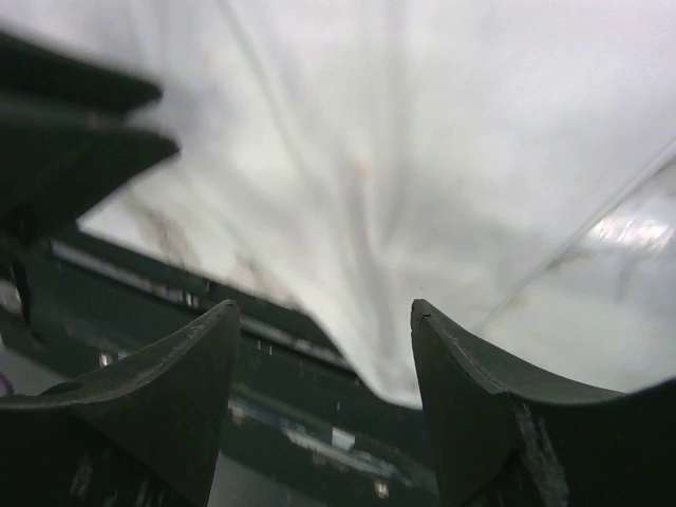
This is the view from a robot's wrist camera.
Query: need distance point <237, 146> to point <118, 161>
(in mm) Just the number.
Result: 60
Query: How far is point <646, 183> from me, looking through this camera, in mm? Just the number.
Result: 160
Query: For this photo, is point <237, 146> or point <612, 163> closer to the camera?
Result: point <612, 163>
